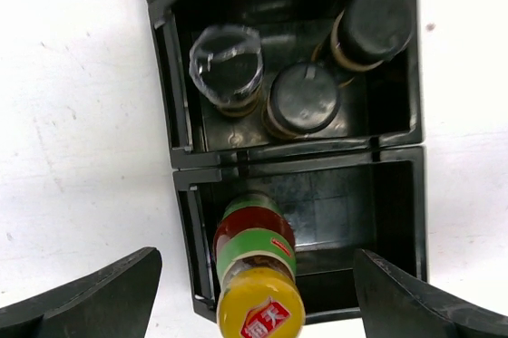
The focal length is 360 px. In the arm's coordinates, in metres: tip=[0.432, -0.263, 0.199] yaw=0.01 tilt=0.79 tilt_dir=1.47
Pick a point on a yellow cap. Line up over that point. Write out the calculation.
Yellow cap: at (261, 312)
Going straight down, the gripper lands at: (255, 256)
Error right in the image ~ 0.001 m
Error up in the image ~ -0.017 m
Image right, in the arm's axes = (cos(yaw), sin(yaw)) = (cos(0.01), sin(0.01)) = (1.000, 0.010)
Image up, in the arm's axes = (-sin(yaw), cos(yaw)) = (-0.010, 1.000)
Move = error right * image right + error up * image up = 0.001 * (1.000, 0.010) + (-0.017) * (-0.010, 1.000) = (0.001, -0.017) m
New position = tip + move = (0.432, -0.263) + (0.001, -0.017) = (0.433, -0.280) m
Distance to move = sqrt(0.001**2 + (-0.017)**2) = 0.017 m
Lined up before the move (within 0.02 m)? 0.017 < 0.02, so yes
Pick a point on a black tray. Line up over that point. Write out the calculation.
Black tray: at (344, 203)
Going straight down, the gripper lands at: (255, 256)
Error right in the image ~ 0.091 m
Error up in the image ~ 0.011 m
Image right, in the arm's axes = (cos(yaw), sin(yaw)) = (cos(0.01), sin(0.01)) = (1.000, 0.010)
Image up, in the arm's axes = (-sin(yaw), cos(yaw)) = (-0.010, 1.000)
Move = error right * image right + error up * image up = 0.091 * (1.000, 0.010) + 0.011 * (-0.010, 1.000) = (0.091, 0.012) m
New position = tip + move = (0.432, -0.263) + (0.091, 0.012) = (0.523, -0.251) m
Distance to move = sqrt(0.091**2 + 0.012**2) = 0.092 m
Lined up before the move (within 0.02 m)? 0.092 >= 0.02, so no
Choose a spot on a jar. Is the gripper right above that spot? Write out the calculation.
Jar: at (372, 29)
Going straight down, the gripper lands at: (255, 256)
Error right in the image ~ 0.070 m
Error up in the image ~ 0.115 m
Image right, in the arm's axes = (cos(yaw), sin(yaw)) = (cos(0.01), sin(0.01)) = (1.000, 0.010)
Image up, in the arm's axes = (-sin(yaw), cos(yaw)) = (-0.010, 1.000)
Move = error right * image right + error up * image up = 0.070 * (1.000, 0.010) + 0.115 * (-0.010, 1.000) = (0.069, 0.116) m
New position = tip + move = (0.432, -0.263) + (0.069, 0.116) = (0.501, -0.147) m
Distance to move = sqrt(0.069**2 + 0.116**2) = 0.135 m
Lined up (within 0.02 m)? 0.135 >= 0.02, so no
